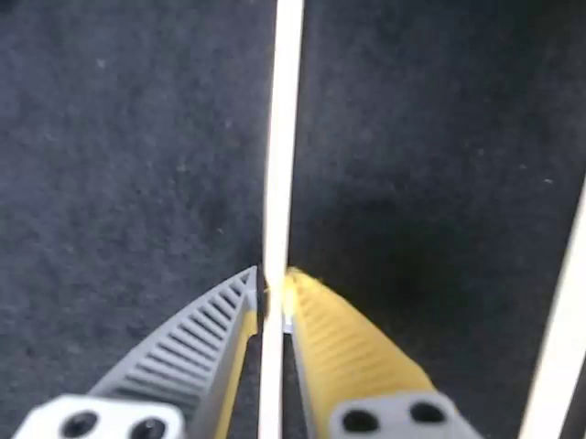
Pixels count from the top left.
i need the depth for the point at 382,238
about 15.6 centimeters

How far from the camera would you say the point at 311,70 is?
about 14.4 centimeters

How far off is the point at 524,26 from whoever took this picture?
about 13.4 centimeters

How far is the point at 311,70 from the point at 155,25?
about 5.5 centimeters

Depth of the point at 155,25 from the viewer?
about 14.0 centimeters

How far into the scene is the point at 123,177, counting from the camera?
about 15.6 centimeters

